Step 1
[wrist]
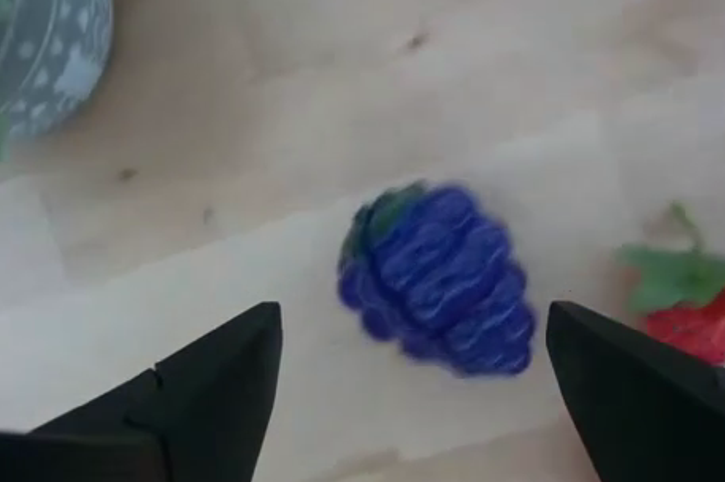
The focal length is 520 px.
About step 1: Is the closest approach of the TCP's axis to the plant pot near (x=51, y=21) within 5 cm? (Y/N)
N
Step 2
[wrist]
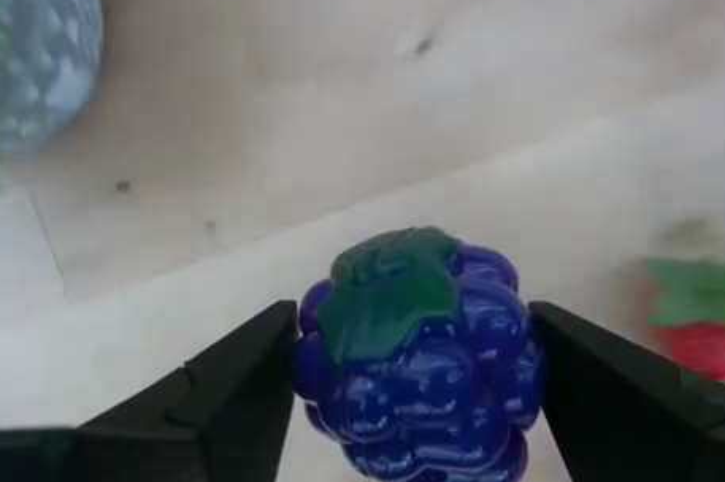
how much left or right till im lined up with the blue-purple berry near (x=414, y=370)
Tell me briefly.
0.3 cm to the left, more or less.
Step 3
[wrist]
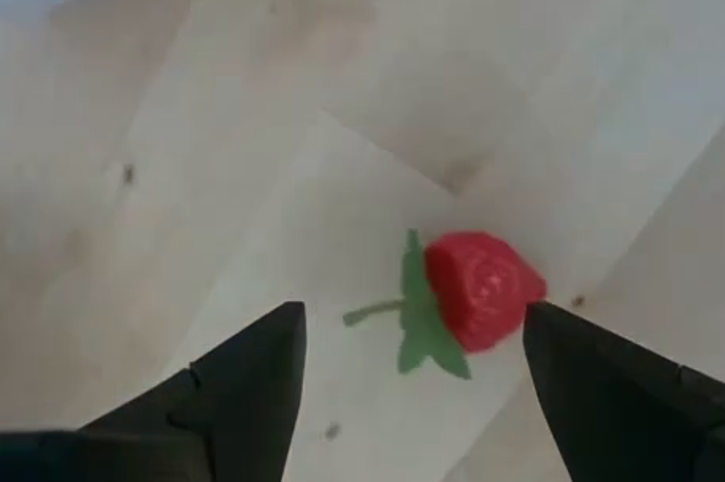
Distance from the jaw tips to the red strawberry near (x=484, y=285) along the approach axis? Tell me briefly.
The red strawberry near (x=484, y=285): 2.1 cm.
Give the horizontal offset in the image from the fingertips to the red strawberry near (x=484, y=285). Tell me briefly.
Roughly 1.8 cm to the right.
